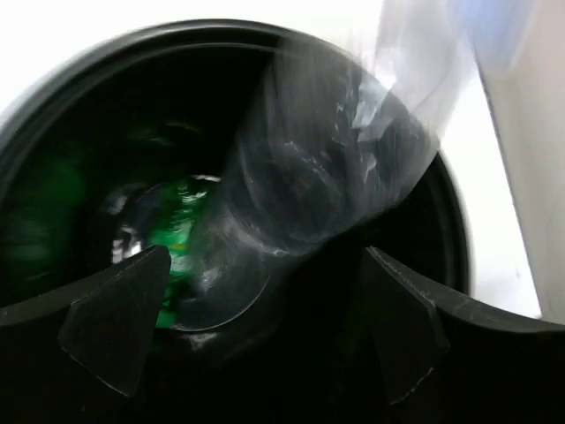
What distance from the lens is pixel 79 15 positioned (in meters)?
0.37

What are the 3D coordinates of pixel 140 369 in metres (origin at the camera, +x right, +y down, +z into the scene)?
(-0.048, 0.055, 0.122)

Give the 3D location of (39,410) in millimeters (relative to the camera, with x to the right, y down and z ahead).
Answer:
(-51, 42, 74)

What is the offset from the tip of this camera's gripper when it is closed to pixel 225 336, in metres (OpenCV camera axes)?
(-0.046, 0.107, 0.207)

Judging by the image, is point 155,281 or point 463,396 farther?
point 155,281

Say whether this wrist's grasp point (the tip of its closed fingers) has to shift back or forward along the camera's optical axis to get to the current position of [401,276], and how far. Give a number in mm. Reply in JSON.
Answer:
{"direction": "back", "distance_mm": 44}

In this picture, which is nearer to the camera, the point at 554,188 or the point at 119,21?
the point at 119,21

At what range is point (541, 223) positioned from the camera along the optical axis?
599 mm

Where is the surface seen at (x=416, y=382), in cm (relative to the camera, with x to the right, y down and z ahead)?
(3.7, 4.4, 9.1)

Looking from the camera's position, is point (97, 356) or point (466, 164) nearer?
point (97, 356)

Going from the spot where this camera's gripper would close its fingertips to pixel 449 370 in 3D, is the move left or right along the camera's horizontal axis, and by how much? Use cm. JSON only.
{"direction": "right", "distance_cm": 4.2}

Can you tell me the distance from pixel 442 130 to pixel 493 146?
4.35 inches

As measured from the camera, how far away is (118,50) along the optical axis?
0.14 m

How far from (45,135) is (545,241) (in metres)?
0.73

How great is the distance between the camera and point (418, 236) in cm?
20.6

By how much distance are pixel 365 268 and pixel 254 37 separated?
11.3 centimetres

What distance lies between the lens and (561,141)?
54.3cm

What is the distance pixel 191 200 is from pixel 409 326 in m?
0.28

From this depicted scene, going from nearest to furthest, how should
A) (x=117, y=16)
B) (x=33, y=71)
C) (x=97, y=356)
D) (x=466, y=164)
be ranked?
(x=97, y=356) < (x=33, y=71) < (x=117, y=16) < (x=466, y=164)

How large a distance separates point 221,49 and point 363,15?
0.42m

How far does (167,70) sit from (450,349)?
159 mm

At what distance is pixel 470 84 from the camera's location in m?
0.56

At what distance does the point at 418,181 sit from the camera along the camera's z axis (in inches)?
7.82

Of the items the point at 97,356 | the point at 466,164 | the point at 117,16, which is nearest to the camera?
the point at 97,356

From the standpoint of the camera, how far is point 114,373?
102mm

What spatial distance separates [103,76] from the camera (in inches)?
5.47

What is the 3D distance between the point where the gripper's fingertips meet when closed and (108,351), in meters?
0.07
